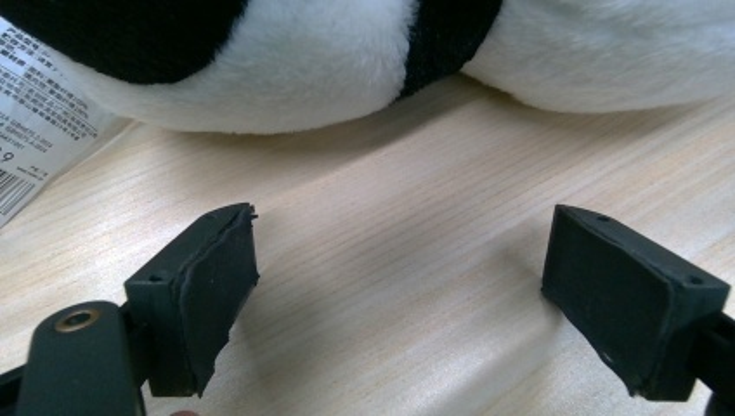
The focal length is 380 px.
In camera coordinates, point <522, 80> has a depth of 10 cm.
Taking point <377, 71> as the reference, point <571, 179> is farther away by 4 cm.
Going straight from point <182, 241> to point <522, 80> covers 9 cm.
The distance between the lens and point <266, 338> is 10 cm.
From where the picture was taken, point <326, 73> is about 8 cm away.
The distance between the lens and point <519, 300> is 10 cm.
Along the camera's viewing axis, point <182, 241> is 7 cm out.
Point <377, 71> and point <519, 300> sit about 7 cm from each other.
